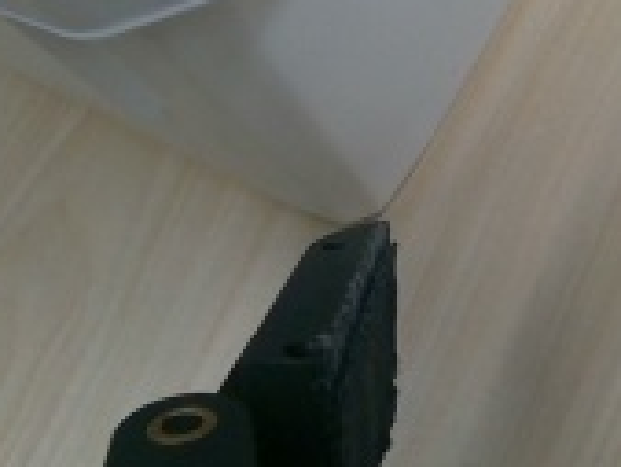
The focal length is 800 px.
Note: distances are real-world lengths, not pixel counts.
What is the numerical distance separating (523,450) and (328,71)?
0.102 meters

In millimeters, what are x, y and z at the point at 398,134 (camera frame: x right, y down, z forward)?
(22, -24, 193)

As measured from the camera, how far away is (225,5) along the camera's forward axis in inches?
4.74

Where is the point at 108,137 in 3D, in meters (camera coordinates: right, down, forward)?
(-0.057, -0.028, 0.253)

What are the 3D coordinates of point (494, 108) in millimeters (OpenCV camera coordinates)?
(51, -35, 217)

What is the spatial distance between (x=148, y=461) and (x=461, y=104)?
0.171 m

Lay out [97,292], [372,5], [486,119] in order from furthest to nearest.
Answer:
1. [97,292]
2. [486,119]
3. [372,5]

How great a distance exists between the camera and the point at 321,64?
150mm

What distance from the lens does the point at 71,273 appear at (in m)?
0.243

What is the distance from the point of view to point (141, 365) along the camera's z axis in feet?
0.747

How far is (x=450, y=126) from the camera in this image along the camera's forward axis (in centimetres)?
22.0

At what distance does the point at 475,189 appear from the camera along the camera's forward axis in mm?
212

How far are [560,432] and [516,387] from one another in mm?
15

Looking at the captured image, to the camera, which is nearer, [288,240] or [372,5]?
[372,5]

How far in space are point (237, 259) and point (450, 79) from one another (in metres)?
0.076

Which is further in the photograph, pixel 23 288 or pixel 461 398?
pixel 23 288

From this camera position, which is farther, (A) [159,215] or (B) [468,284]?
(A) [159,215]

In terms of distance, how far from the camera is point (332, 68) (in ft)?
0.504

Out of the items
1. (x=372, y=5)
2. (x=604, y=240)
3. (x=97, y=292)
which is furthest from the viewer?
(x=97, y=292)

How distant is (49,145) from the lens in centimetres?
25.9

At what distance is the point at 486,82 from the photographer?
0.722 ft

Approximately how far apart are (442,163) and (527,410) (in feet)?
0.230

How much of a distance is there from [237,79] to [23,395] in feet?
0.444
